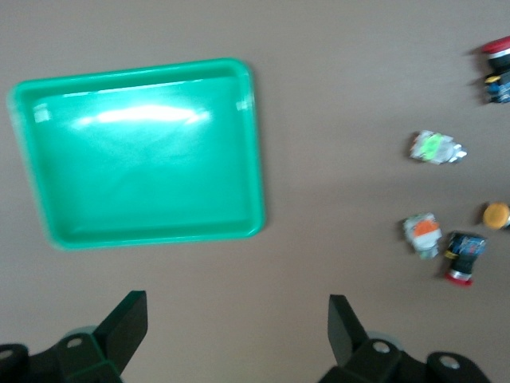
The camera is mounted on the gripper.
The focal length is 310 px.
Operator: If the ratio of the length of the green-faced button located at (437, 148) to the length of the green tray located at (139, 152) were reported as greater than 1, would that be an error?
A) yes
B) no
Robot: A) yes
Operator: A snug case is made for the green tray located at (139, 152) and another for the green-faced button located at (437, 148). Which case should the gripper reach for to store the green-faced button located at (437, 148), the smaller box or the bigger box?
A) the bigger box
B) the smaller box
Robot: B) the smaller box
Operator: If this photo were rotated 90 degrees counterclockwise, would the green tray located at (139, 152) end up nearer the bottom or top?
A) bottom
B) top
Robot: A) bottom
